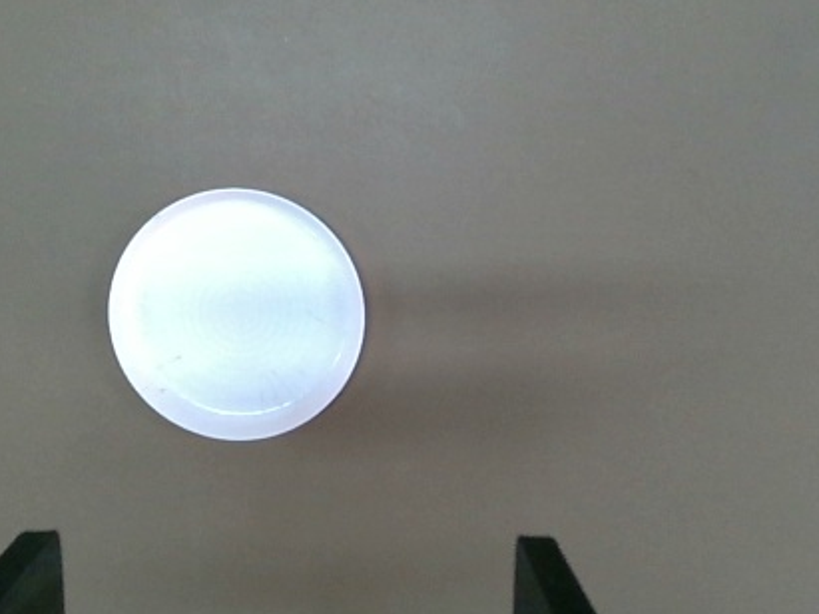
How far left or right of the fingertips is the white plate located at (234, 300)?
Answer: Should be 2.7 in left.
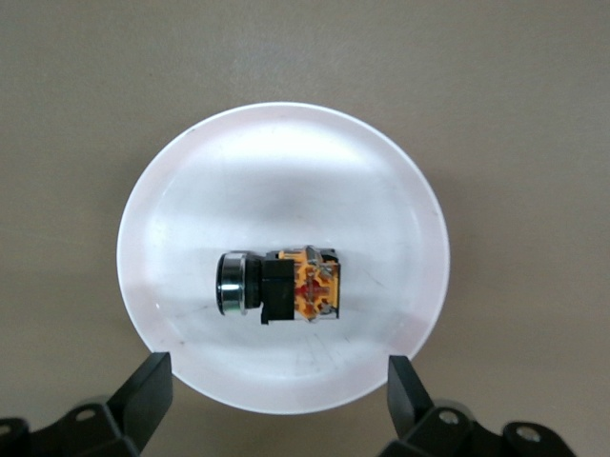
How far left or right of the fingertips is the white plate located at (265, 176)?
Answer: Should be 0.5 in left.
